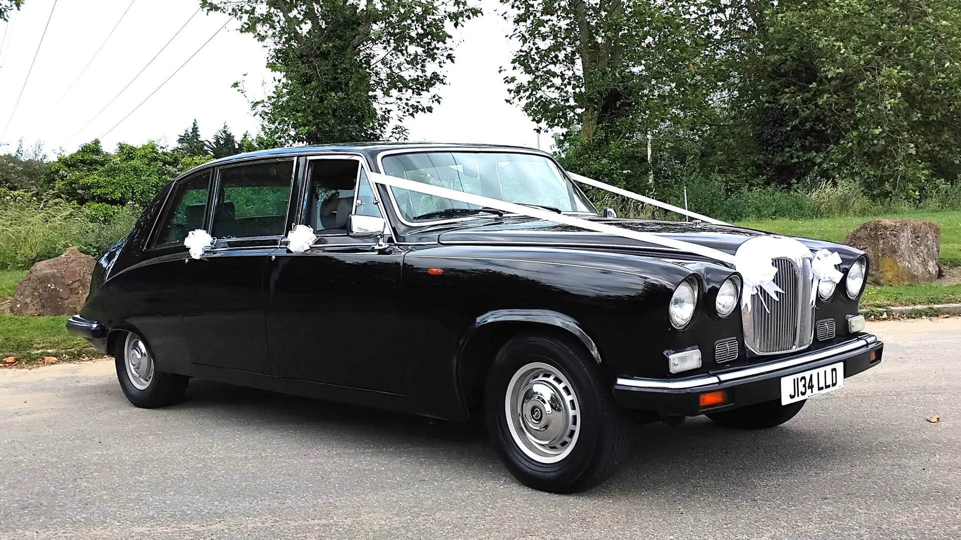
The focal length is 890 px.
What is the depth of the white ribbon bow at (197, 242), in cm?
616.4
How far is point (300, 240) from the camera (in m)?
5.406
